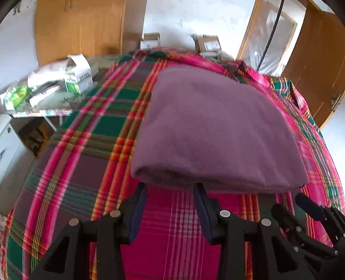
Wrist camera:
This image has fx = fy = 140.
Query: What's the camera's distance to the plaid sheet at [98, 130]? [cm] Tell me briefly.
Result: About 15.9 centimeters.
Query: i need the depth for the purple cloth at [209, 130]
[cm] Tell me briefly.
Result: Maybe 11.8 centimeters.
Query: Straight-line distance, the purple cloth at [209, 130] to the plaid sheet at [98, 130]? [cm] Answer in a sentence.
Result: I get 12.9 centimeters.
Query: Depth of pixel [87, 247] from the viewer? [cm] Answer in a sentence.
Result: I'd say 5.3 centimeters.
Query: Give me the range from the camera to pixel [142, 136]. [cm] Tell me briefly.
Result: 11.5 centimeters from the camera.
